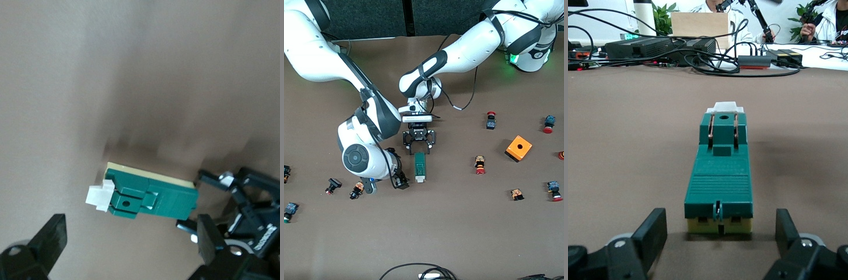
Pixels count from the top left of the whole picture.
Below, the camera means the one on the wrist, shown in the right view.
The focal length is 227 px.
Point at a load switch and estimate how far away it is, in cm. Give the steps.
Location: (720, 176)
Edge pixels: (693, 168), (750, 168)
Span in the image = 750 − 693 = 57 px
True span ≈ 4.3 cm
Distance = focal length × true span ÷ span in the image = 227 × 4.3 ÷ 57 = 17.1 cm
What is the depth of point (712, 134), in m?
0.20
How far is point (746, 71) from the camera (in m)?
0.59
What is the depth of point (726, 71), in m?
0.55
